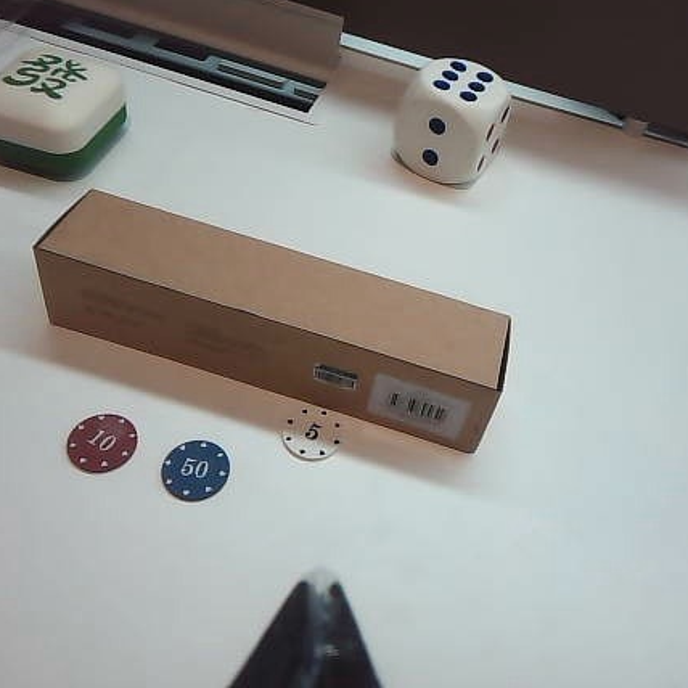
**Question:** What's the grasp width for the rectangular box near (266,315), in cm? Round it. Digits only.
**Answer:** 9

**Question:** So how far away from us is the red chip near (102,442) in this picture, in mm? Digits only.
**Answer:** 432

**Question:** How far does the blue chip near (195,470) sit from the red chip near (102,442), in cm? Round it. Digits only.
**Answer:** 6

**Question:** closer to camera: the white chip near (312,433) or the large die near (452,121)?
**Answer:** white chip

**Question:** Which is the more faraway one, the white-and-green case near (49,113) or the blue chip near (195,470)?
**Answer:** white-and-green case

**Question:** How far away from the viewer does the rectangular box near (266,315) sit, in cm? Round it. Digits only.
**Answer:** 43

